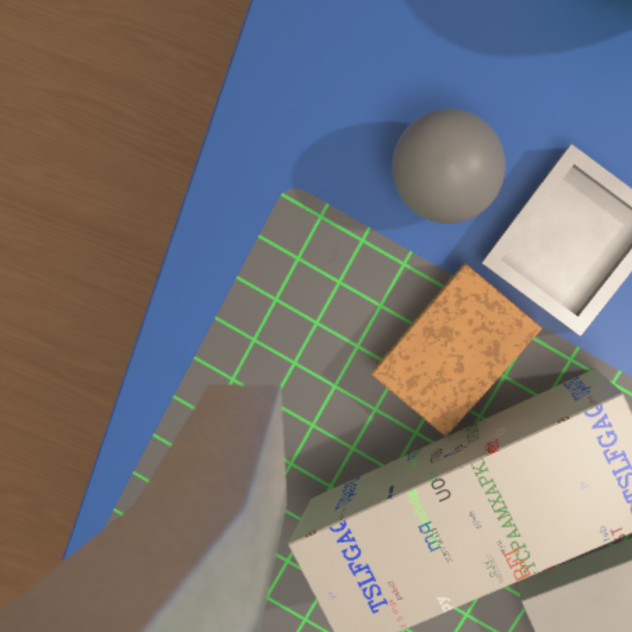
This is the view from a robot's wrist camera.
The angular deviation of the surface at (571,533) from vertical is 90°.
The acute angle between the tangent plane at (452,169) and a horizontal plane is 8°.
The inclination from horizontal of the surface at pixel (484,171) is 40°.
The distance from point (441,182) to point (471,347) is 9 cm.
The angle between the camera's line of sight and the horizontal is 78°.
